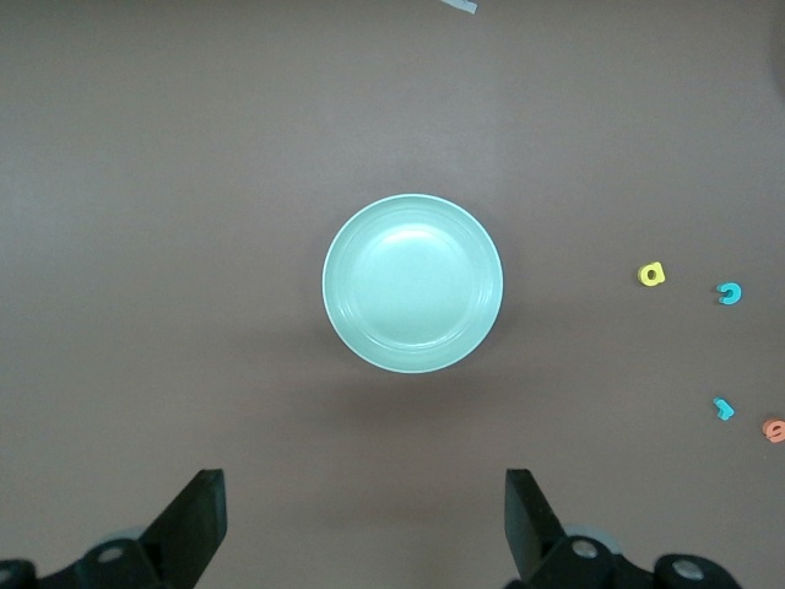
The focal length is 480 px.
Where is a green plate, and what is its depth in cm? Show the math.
Position in the image: (413, 282)
Opposite edges: (321, 284), (503, 284)
Apparent size = 503 - 321 = 182 px
Physical size ≈ 19.8 cm
Depth = focal length · physical size / apparent size = 480 · 19.8 / 182 = 52.2 cm
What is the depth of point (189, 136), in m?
0.526
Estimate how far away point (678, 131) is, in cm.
51.2
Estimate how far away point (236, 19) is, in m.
0.508
